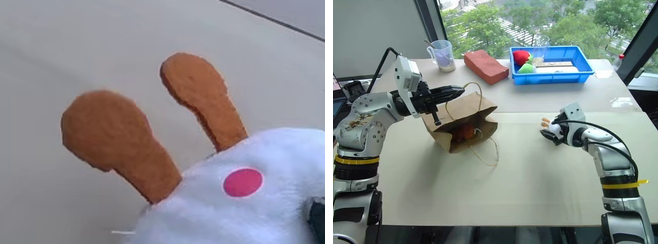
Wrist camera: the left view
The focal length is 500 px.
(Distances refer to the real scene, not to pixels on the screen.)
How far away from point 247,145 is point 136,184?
0.085ft

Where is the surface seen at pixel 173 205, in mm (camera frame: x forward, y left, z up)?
(101, -2, -17)

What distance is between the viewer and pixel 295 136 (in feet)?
0.364

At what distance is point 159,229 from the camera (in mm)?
97

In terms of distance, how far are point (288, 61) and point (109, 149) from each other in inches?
2.80

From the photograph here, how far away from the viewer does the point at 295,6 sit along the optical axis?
0.168m

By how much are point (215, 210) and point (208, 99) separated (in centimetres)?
4.2

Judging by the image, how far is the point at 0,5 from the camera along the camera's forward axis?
0.162 meters

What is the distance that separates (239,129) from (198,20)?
4.7 centimetres

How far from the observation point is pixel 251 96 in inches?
5.73

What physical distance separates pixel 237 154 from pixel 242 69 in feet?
0.162

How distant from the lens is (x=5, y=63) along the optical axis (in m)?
0.148

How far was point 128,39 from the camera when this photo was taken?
0.510ft

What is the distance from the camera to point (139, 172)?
10.7 centimetres

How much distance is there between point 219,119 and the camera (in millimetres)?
130

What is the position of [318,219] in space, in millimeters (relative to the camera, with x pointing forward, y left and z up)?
(99, -30, -19)

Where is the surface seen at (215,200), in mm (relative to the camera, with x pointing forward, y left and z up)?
(100, -11, -16)
